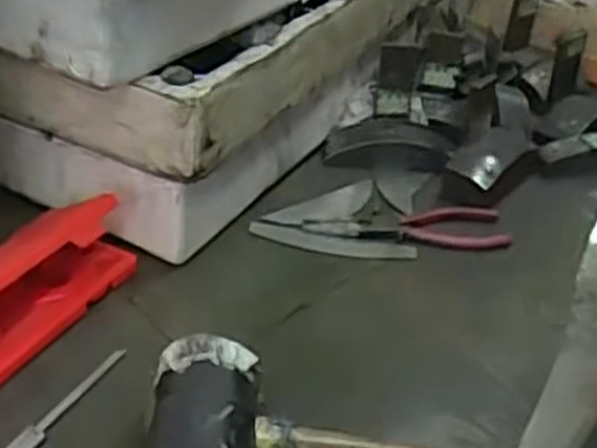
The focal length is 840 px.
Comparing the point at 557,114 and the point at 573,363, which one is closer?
the point at 573,363

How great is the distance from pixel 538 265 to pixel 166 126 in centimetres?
38.6

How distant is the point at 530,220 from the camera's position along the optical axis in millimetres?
892

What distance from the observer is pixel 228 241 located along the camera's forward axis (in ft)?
2.61

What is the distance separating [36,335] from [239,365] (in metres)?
0.19

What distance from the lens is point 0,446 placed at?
1.924 feet

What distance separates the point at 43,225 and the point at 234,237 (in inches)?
7.09

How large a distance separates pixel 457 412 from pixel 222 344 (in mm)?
201

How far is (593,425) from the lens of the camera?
2.174ft

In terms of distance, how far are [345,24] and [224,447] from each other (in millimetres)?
519

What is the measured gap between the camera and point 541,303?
0.78m

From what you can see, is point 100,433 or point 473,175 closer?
point 100,433

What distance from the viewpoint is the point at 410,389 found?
67.2cm

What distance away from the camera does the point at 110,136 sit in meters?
0.72

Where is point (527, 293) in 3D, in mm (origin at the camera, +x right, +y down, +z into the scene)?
(206, 62, 787)

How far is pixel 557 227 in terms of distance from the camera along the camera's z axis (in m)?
0.89

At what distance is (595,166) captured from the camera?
3.227ft

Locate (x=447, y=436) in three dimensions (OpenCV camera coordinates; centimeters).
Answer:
(11.1, 15.9, 65.3)

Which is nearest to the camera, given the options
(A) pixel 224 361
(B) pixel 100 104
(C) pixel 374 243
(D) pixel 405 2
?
(A) pixel 224 361

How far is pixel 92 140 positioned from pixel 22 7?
138 mm

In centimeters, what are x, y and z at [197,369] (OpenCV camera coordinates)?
(-6.8, 9.7, 56.5)

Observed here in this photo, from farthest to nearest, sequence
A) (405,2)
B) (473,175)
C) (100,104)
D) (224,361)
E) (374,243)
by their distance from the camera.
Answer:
(405,2) > (473,175) > (374,243) > (100,104) > (224,361)
